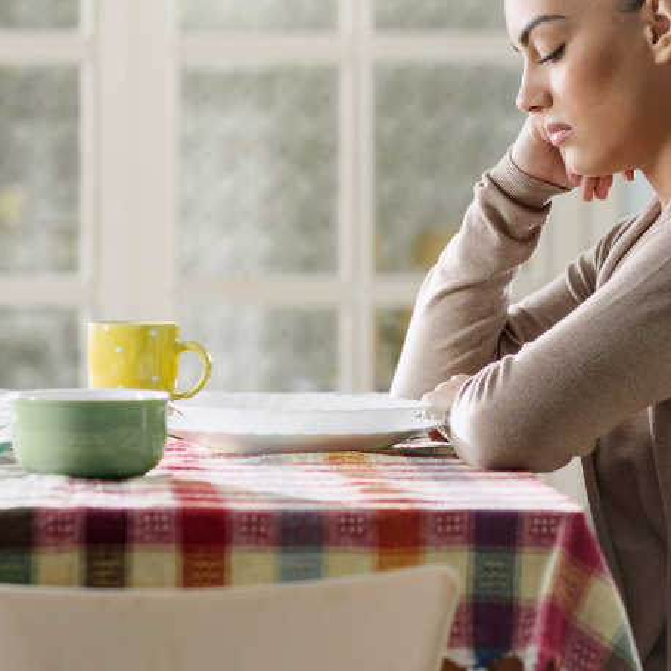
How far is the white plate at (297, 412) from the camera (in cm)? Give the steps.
Opposite edges: (170, 405), (427, 405)
Physical size ≈ 22.4 cm
Size in pixels = 427 - 170 = 257 px
Focal length ≈ 2990 px
Depth = focal length · physical size / size in pixels = 2990 · 22.4 / 257 = 260.6 cm
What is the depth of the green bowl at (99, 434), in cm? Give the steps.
Opposite edges: (11, 433), (166, 433)
Physical size ≈ 12.8 cm
Size in pixels = 166 - 11 = 155 px
Depth = focal length · physical size / size in pixels = 2990 · 12.8 / 155 = 246.9 cm
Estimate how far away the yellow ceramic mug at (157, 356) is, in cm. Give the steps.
Opposite edges: (88, 359), (212, 362)
Physical size ≈ 11.4 cm
Size in pixels = √((212 - 88)² + (362 - 359)²) = 124 px
Depth = focal length · physical size / size in pixels = 2990 · 11.4 / 124 = 274.9 cm
